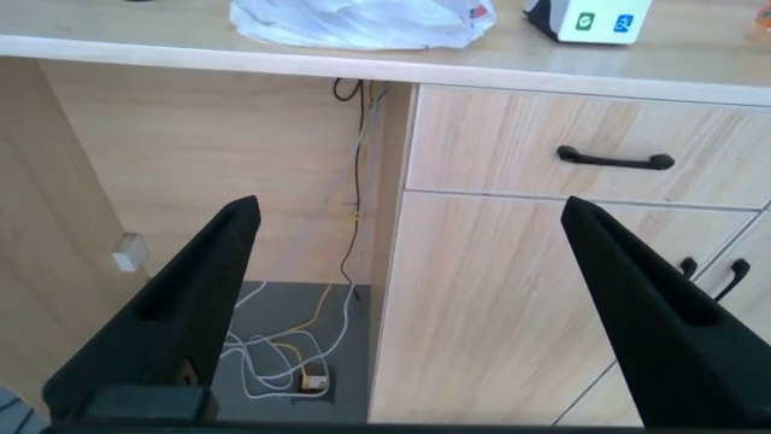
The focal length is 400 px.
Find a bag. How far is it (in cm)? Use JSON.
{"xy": [359, 24], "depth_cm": 33.7}
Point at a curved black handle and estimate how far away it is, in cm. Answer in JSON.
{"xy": [659, 162], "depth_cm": 40.1}
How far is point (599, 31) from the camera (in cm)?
42.6
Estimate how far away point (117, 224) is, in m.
1.102
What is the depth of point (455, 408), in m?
0.853
